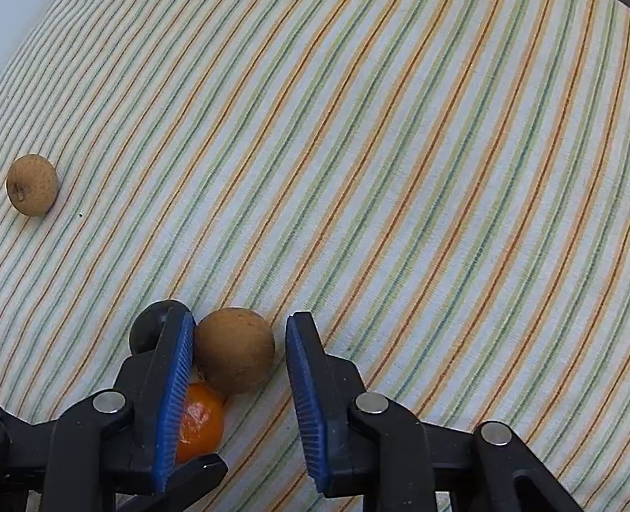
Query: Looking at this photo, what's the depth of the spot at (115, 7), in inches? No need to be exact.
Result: 7
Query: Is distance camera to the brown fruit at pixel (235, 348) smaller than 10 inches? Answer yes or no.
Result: yes
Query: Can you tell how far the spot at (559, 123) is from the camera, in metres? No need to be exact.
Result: 0.12
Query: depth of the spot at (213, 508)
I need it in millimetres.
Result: 119
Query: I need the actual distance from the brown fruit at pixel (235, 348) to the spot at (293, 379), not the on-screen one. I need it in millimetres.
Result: 22
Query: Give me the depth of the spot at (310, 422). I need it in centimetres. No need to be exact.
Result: 8
